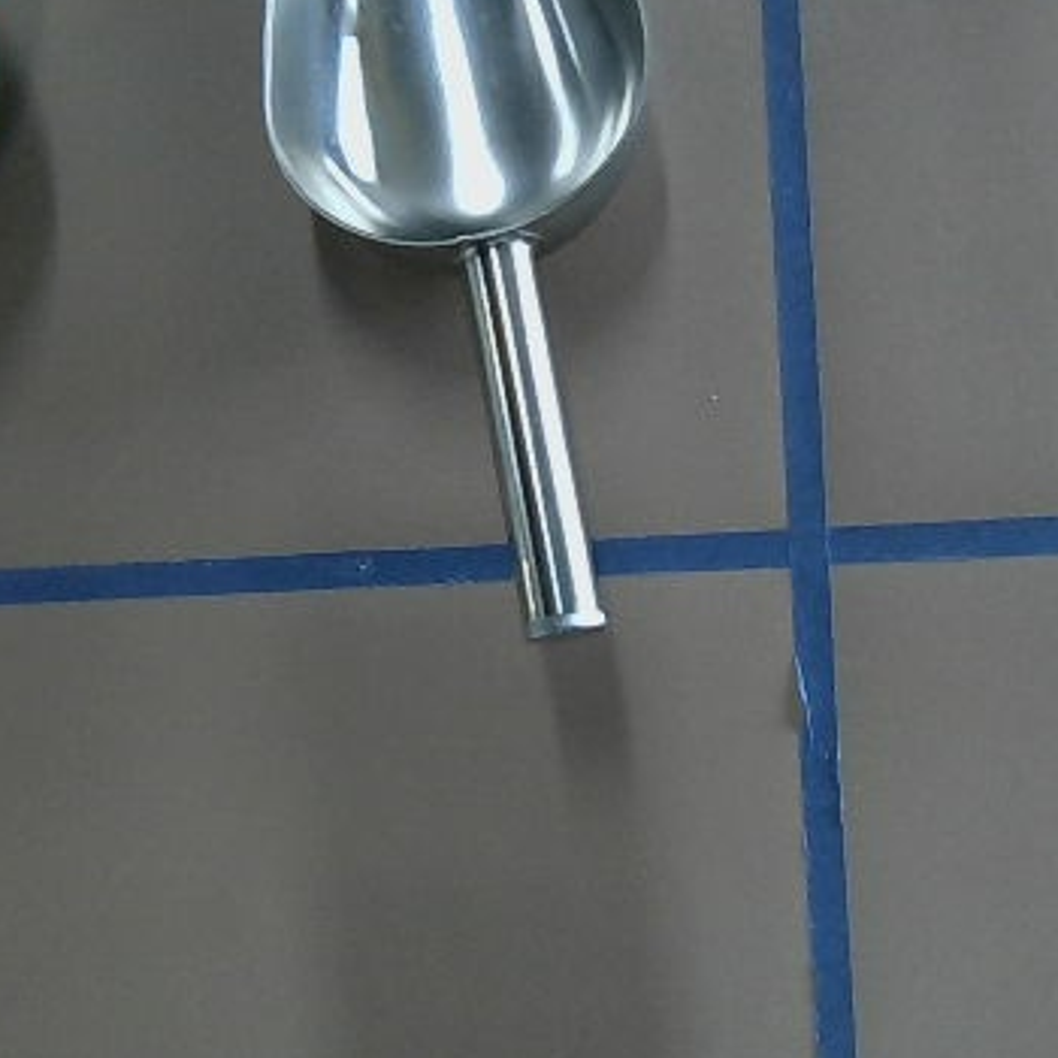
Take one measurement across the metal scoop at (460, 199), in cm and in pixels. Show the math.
Actual size ~ 7.3 cm
Opposite edges: (303, 199), (603, 199)
Size in the image = 603 - 303 = 300 px
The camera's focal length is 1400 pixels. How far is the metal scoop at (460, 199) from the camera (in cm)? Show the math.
Depth = focal length * actual size / size in the image = 1400 * 7.3 / 300 = 34.1 cm
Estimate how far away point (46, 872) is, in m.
0.377
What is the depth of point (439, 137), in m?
0.353
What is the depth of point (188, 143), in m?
0.389
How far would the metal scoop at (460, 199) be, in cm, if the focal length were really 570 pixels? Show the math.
Depth = focal length * actual size / size in the image = 570 * 7.3 / 300 = 13.9 cm
